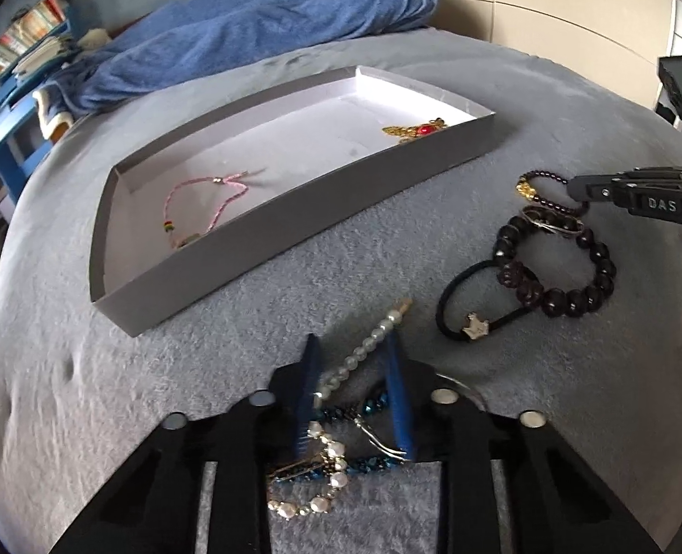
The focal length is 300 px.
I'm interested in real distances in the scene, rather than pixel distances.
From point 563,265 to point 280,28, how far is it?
0.945 metres

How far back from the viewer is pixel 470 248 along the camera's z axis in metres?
0.151

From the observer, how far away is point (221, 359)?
127mm

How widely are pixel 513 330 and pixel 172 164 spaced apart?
0.311 meters

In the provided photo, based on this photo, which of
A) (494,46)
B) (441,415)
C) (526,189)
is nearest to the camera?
(441,415)

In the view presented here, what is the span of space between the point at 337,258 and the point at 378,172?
5.4 cm

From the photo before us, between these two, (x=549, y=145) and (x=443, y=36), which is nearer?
(x=549, y=145)

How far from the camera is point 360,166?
14.7 centimetres

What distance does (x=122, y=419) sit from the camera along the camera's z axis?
0.109 metres

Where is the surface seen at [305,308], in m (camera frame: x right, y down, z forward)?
(-0.017, 0.015, 0.140)

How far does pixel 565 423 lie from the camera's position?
87 millimetres

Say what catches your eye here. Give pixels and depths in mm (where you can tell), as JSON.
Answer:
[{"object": "tray", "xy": [278, 221], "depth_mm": 142}, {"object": "pearl strand", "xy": [369, 346]}]

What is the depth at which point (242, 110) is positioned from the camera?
0.255m

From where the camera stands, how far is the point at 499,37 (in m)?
0.948

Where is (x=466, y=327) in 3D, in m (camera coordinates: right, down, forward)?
(0.054, 0.022, 0.119)

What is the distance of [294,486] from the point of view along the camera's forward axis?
9.2cm

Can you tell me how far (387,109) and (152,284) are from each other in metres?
0.264

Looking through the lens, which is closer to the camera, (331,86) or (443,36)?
(331,86)
